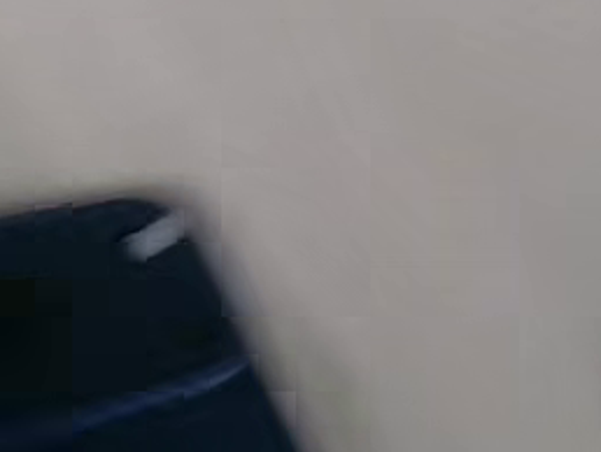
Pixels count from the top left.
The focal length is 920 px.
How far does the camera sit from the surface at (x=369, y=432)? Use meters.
0.176m
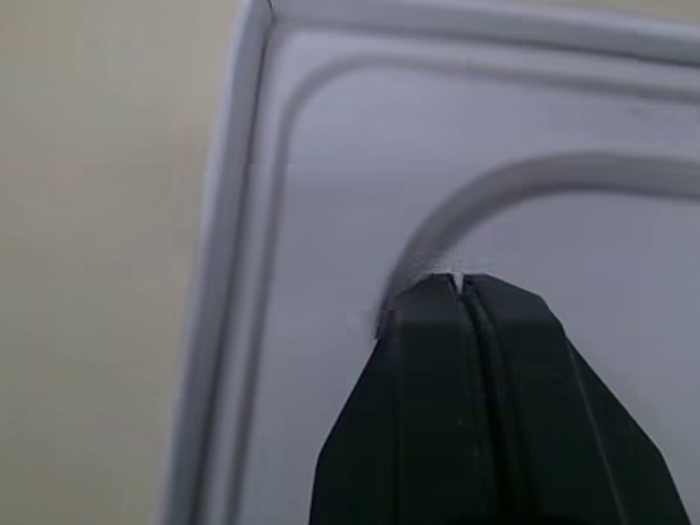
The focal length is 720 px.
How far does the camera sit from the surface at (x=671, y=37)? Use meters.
0.105m
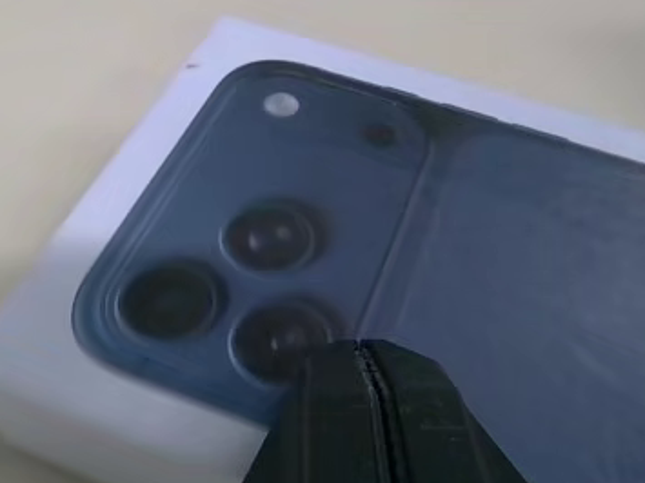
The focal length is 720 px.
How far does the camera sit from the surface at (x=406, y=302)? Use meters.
0.109m
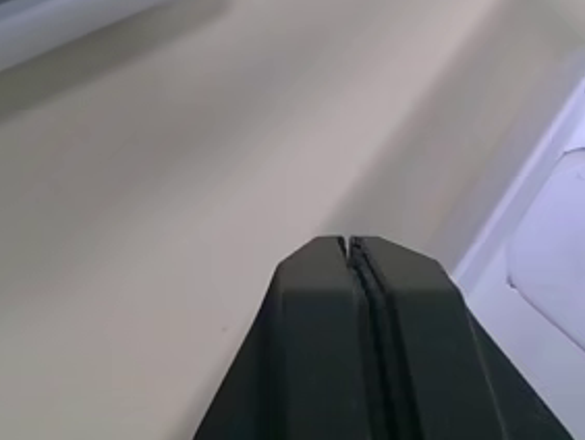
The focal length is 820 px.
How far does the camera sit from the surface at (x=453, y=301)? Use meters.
0.076m
